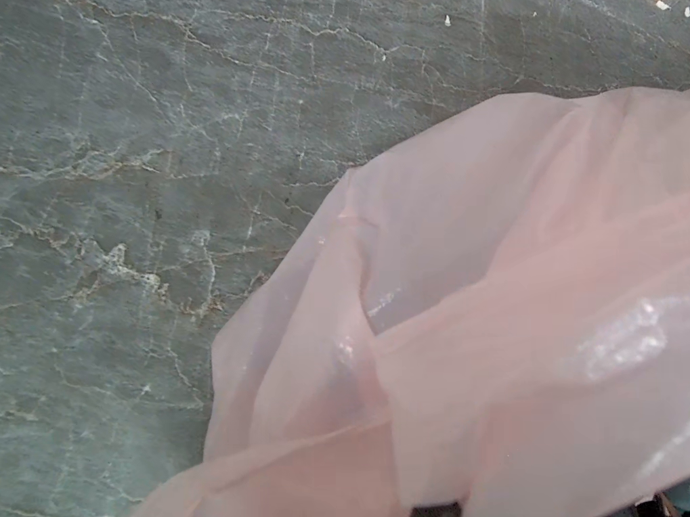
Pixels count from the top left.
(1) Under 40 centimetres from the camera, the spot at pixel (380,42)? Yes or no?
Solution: Yes.
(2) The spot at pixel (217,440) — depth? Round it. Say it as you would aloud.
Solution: Sixteen centimetres.
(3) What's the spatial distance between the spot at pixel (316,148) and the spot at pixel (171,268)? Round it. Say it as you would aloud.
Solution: Six centimetres.
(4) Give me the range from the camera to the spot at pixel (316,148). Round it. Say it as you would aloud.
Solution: Eighteen centimetres.
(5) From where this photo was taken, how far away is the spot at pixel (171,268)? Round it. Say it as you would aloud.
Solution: Seventeen centimetres.
